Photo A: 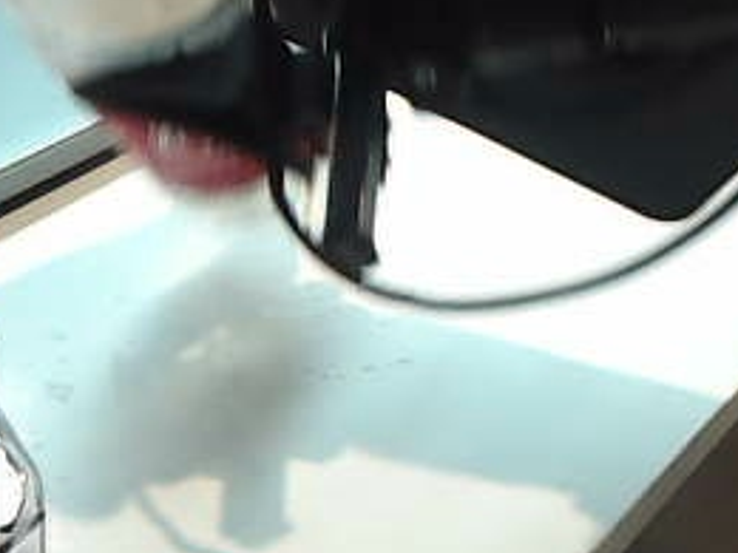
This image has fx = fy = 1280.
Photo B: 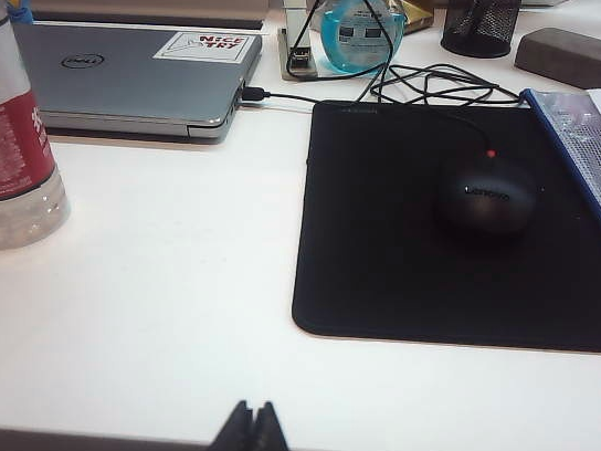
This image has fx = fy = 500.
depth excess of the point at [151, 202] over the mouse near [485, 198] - 4.6 centimeters
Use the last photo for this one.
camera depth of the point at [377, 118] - 44.9 centimeters
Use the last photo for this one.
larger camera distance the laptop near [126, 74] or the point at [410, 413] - The laptop near [126, 74]
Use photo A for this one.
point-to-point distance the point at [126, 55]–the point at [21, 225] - 18.6 centimeters
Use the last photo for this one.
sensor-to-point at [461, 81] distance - 53.2 centimeters
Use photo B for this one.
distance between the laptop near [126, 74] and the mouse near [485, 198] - 34.7 centimeters
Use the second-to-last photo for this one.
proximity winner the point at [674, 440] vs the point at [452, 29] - The point at [452, 29]
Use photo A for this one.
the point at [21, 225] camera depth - 49.6 centimeters
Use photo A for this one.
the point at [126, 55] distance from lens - 32.8 centimeters
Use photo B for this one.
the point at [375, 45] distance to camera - 52.1 centimeters
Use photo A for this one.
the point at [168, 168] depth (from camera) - 38.4 centimeters
